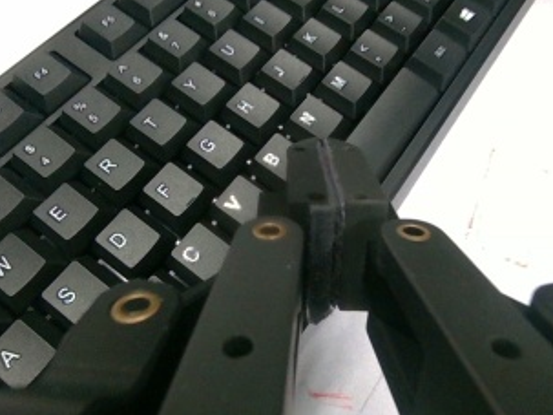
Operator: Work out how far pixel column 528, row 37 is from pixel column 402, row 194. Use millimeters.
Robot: 105
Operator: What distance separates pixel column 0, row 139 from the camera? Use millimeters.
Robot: 122
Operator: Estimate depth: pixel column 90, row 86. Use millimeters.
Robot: 132
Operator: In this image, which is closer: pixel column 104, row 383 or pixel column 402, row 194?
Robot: pixel column 104, row 383
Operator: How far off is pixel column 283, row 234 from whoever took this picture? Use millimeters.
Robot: 78
